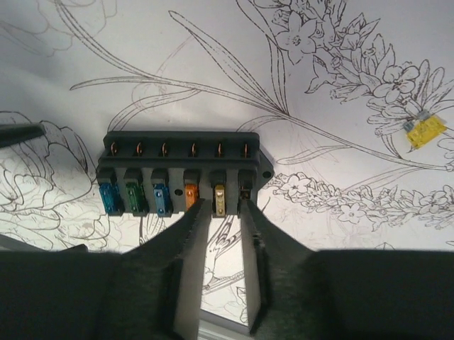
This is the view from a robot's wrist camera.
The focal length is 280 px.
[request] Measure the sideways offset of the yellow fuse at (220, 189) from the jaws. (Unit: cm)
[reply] 0.1cm to the right
